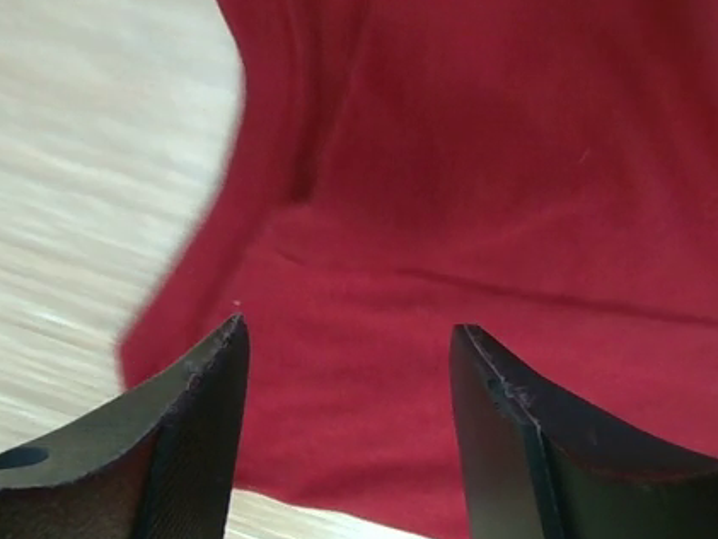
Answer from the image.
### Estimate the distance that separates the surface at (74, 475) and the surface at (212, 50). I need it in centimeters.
approximately 15.3 centimeters

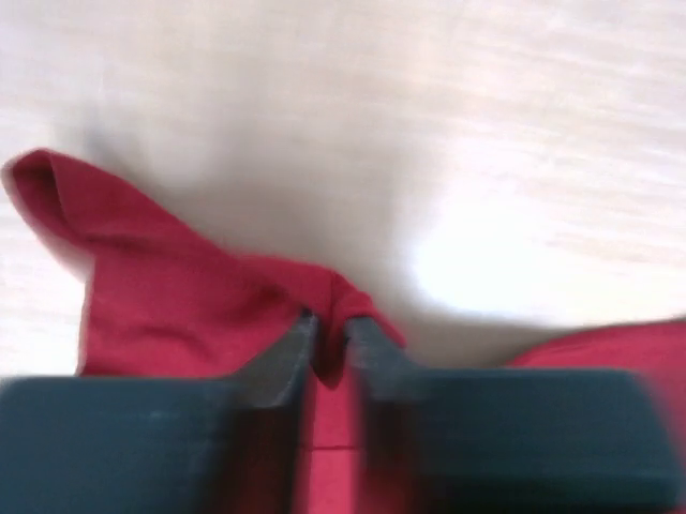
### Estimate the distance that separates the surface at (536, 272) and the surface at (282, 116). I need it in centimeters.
approximately 16.0 centimeters

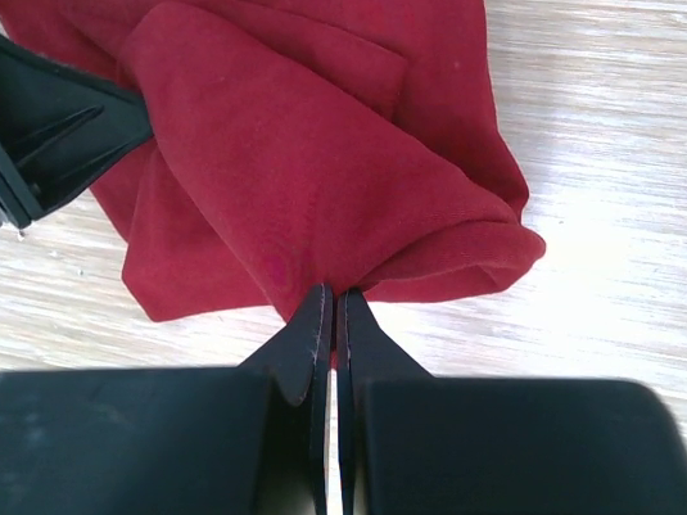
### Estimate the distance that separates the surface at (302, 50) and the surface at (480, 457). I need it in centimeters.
approximately 23.5 centimeters

